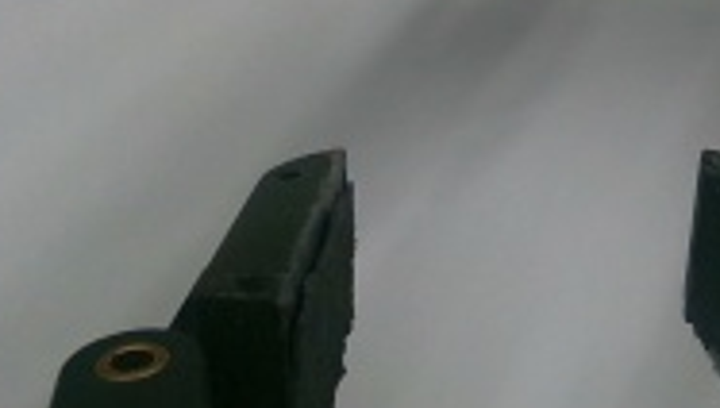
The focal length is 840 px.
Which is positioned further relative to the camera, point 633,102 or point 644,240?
point 633,102

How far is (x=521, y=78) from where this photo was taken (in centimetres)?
26.9

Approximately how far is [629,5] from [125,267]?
196 mm

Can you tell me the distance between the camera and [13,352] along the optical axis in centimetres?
20.4

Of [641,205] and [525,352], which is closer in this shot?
[525,352]

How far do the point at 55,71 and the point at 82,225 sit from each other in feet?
0.171

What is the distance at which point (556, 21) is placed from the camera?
28.6cm

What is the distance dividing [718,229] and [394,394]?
127mm

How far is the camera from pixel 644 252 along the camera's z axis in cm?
24.0

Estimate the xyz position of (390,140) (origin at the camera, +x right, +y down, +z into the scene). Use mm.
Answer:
(10, -19, 249)

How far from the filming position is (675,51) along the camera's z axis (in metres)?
0.285

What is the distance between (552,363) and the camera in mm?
218

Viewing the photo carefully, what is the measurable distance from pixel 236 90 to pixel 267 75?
0.037 ft

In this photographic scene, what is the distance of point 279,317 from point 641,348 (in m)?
0.174

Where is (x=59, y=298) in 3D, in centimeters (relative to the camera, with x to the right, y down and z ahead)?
(-7.2, 2.3, 21.2)

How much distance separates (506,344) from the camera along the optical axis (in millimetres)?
220

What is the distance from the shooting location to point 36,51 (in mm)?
250

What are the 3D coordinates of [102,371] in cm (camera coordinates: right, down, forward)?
(-2.1, 1.3, 7.1)

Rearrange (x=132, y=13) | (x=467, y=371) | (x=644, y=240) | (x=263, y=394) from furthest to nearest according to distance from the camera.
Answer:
(x=132, y=13)
(x=644, y=240)
(x=467, y=371)
(x=263, y=394)

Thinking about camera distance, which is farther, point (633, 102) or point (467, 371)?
point (633, 102)

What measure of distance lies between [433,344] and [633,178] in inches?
3.43

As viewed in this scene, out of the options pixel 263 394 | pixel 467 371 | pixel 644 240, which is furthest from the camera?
pixel 644 240

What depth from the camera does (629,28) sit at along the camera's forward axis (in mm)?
288
